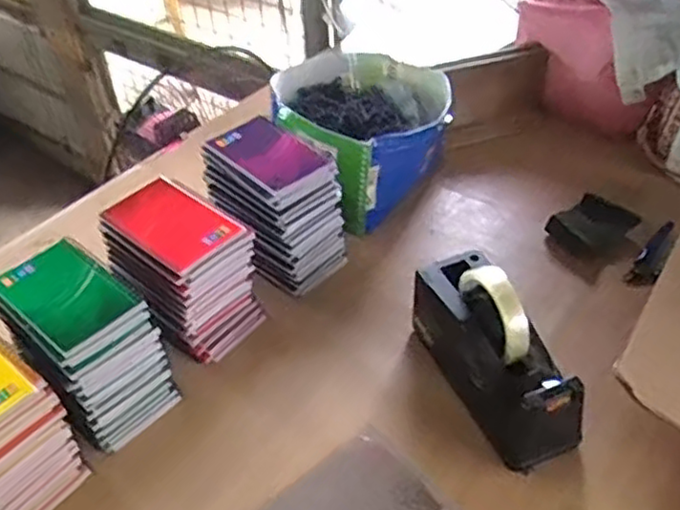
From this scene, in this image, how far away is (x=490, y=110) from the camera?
104.7 centimetres

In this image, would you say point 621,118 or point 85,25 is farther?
point 85,25

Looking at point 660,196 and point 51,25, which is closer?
point 660,196

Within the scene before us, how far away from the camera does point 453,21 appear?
135.1cm

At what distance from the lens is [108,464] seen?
2.156 feet

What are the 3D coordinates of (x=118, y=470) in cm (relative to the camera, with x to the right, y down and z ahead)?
(-21.0, 20.5, 65.4)

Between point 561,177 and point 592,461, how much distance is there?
0.528m

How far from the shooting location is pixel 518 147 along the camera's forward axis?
3.418 ft

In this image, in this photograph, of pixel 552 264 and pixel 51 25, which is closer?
pixel 552 264

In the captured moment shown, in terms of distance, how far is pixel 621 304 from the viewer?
808 mm

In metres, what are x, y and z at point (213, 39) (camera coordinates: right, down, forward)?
(-0.331, -0.564, 1.800)

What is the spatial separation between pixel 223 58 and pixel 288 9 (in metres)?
0.433

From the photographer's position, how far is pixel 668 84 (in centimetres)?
97.3

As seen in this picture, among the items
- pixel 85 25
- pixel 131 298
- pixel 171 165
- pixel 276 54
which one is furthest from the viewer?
pixel 85 25

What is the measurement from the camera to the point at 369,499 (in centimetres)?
60.4

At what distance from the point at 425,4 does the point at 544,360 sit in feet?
3.062

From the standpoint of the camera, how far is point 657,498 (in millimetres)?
597

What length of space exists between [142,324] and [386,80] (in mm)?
553

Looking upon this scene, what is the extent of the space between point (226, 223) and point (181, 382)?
0.588ft

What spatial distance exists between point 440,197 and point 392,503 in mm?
467

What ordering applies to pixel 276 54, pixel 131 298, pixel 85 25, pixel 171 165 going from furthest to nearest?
pixel 85 25 → pixel 276 54 → pixel 171 165 → pixel 131 298

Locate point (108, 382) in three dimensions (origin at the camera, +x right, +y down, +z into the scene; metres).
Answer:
(-0.212, 0.117, 0.631)

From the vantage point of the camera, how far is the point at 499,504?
0.614 metres
